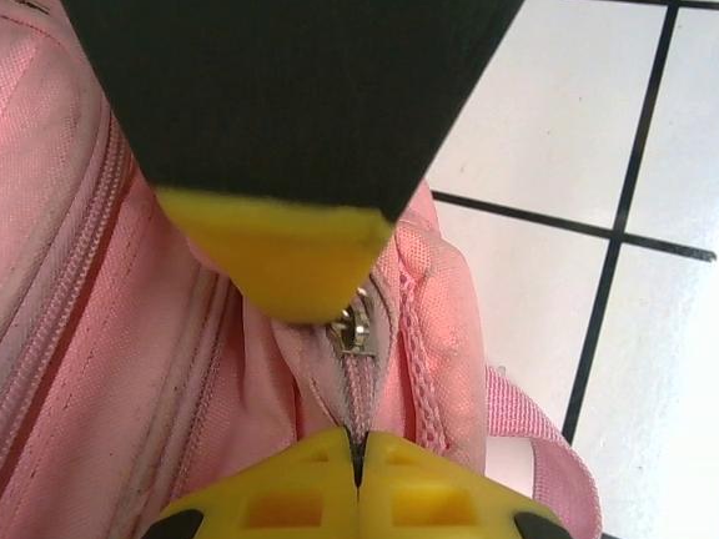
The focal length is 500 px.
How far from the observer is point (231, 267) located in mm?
80

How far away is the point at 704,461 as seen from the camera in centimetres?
15.5

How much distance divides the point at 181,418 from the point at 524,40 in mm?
195

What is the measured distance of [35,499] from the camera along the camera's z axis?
9.7 cm

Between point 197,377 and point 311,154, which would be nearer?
point 311,154

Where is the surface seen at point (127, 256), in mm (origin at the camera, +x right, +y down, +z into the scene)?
(-57, -3, 120)

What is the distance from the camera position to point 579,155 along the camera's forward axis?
0.622 ft

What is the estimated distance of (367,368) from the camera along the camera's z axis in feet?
0.321

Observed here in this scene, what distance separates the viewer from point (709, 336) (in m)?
0.164

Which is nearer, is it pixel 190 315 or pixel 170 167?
pixel 170 167

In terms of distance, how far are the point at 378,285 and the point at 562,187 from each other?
11.3cm

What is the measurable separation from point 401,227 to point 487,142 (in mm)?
98

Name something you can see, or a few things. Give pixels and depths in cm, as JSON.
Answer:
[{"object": "zipper seam fabric", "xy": [356, 416], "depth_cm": 9.2}, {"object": "metal zipper slider", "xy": [352, 327], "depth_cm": 10.1}]

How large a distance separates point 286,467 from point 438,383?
0.045 m

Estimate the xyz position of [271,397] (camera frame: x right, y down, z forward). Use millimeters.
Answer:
(-19, 28, 107)

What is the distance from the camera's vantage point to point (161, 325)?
0.114 metres

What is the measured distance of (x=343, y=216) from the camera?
0.218ft

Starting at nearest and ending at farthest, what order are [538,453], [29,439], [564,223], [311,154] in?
[311,154] < [29,439] < [538,453] < [564,223]
